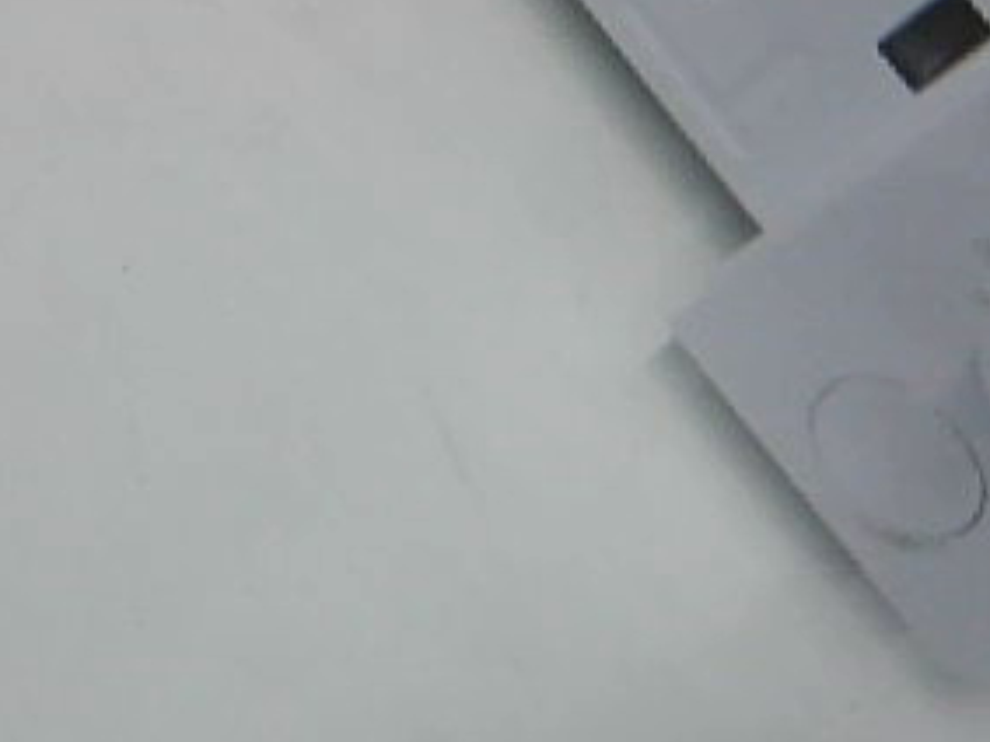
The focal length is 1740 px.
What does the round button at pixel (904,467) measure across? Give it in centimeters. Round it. approximately 4 cm
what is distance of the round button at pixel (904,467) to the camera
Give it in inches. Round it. approximately 13 in
